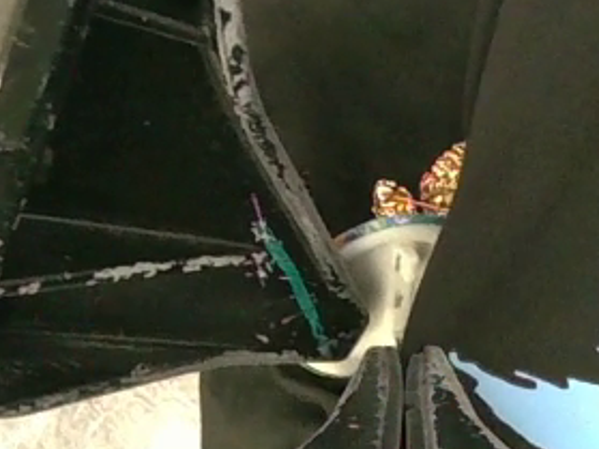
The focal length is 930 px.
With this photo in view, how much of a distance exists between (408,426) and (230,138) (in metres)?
0.055

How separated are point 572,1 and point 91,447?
0.161 m

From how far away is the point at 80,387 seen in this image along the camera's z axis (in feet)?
0.486

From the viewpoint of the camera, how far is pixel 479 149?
18.5 centimetres

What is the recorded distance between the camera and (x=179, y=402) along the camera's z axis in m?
0.239

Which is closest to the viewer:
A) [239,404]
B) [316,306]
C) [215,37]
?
[215,37]

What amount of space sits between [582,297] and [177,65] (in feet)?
0.318

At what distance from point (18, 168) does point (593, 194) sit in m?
0.115

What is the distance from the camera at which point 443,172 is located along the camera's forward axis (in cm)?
20.7

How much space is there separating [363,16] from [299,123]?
0.100 feet

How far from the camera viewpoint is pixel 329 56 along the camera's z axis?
22.5 cm

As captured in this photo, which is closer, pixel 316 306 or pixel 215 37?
pixel 215 37

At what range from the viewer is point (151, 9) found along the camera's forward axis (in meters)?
0.118

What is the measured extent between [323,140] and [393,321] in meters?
0.055

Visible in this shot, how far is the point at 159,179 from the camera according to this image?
14.1 cm

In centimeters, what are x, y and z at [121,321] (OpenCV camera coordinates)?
(-2.8, 1.6, 15.4)

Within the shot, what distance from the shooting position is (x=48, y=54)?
9.8 centimetres

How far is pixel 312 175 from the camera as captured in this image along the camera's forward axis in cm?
22.1

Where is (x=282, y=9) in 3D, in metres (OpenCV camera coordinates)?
(-0.003, -0.052, 0.231)

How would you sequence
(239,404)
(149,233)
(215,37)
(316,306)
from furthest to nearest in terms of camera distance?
(239,404), (316,306), (149,233), (215,37)

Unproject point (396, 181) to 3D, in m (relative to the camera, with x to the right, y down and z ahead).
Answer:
(0.023, -0.010, 0.216)

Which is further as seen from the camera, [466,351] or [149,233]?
[466,351]
